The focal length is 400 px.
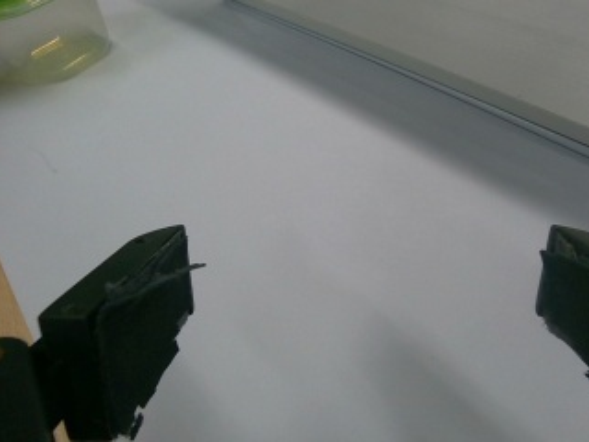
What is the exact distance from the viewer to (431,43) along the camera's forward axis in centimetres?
23.8

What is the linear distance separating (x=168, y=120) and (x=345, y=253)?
0.155 metres

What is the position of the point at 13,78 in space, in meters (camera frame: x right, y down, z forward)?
(-0.219, -0.112, 0.332)

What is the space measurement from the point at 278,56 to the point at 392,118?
0.354 feet

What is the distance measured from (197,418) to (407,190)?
0.134 m

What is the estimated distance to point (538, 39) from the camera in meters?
0.221

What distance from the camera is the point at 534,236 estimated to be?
165 mm

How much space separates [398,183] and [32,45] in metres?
0.280

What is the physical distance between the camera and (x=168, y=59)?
0.310 meters

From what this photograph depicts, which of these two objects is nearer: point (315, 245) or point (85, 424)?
point (85, 424)

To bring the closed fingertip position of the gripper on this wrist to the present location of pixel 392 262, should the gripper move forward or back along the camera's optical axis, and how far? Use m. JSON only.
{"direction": "forward", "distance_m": 0.061}

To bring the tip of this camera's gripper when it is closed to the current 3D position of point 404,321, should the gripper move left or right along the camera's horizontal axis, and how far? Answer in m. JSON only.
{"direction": "right", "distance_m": 0.025}

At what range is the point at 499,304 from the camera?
151mm

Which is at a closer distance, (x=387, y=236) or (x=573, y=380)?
(x=573, y=380)

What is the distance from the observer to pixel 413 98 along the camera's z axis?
0.233 meters

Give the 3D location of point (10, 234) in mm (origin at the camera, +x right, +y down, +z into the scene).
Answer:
(-151, 7, 227)

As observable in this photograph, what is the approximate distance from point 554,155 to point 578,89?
3.8 cm

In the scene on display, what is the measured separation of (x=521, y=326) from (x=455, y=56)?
0.158 meters

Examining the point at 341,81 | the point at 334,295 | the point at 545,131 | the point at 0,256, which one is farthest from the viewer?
the point at 341,81

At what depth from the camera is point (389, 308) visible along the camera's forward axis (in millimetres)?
160

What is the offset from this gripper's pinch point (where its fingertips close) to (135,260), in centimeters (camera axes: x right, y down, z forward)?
(-4.9, 0.1, -3.2)

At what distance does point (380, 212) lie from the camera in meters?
0.189

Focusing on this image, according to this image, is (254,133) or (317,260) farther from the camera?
(254,133)

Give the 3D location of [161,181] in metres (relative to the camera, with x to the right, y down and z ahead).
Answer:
(-0.074, -0.022, 0.230)

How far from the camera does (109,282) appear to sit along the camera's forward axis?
2.81 inches

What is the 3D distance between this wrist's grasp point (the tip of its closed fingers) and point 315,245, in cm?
7.4

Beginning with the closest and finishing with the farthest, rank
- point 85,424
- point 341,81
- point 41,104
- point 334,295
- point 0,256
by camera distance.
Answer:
point 85,424 → point 334,295 → point 0,256 → point 341,81 → point 41,104
